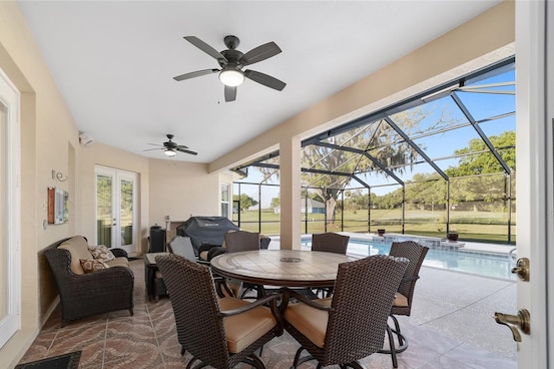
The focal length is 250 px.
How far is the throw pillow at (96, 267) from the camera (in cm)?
294.5
